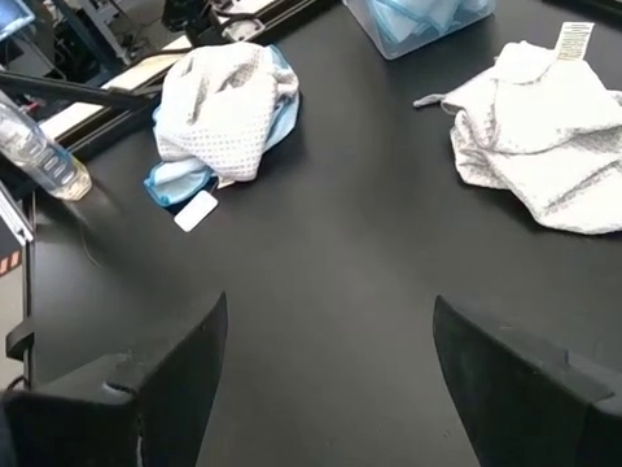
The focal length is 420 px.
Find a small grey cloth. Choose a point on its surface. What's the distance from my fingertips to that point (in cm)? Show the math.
Where the fingertips would meet: pixel (334, 307), depth ≈ 10.9 cm
Small grey cloth: pixel (579, 144), depth ≈ 33.2 cm
Forward = object depth - fingertip depth = 33.2 - 10.9 = 22.3 cm
Right of the fingertips ≈ 21.9 cm
Down from the fingertips ≈ -9.2 cm
Distance = sqrt(forward^2 + right^2 + down^2) = sqrt(22.3^2 + 21.9^2 + (-9.2)^2) = 32.6 cm
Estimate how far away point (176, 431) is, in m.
0.072
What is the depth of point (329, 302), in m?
0.371
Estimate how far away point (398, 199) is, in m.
0.408
